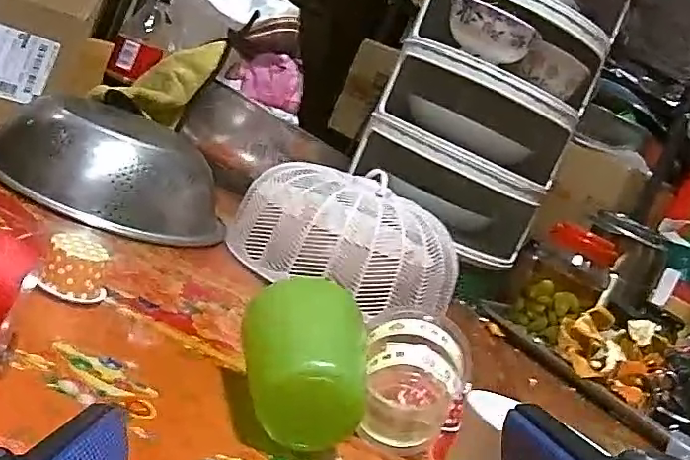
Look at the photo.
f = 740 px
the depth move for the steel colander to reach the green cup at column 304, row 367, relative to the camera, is closer
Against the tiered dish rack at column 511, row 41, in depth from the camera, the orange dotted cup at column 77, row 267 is closer.
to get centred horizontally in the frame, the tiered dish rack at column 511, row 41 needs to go left.
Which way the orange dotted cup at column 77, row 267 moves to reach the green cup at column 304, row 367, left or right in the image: right.
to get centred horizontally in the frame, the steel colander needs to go right.
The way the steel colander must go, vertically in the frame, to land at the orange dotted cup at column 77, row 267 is down.
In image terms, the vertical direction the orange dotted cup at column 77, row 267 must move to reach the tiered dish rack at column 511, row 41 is up.
